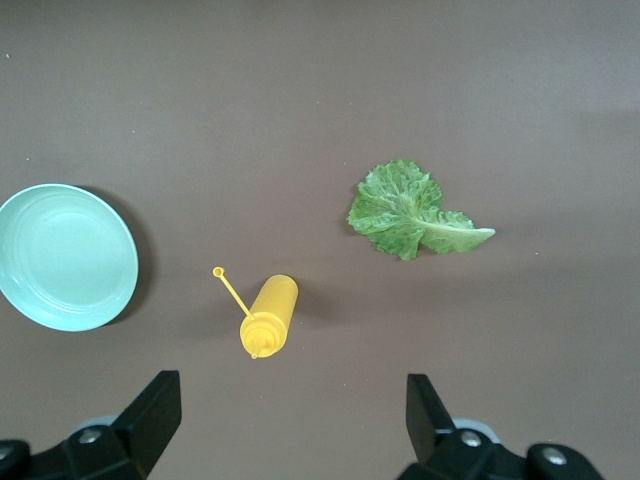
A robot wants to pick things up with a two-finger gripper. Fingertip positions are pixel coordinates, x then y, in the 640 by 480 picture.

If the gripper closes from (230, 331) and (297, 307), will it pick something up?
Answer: Yes

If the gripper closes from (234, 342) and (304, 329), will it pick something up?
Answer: Yes

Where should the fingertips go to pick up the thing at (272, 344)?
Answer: [[233, 327], [298, 316]]

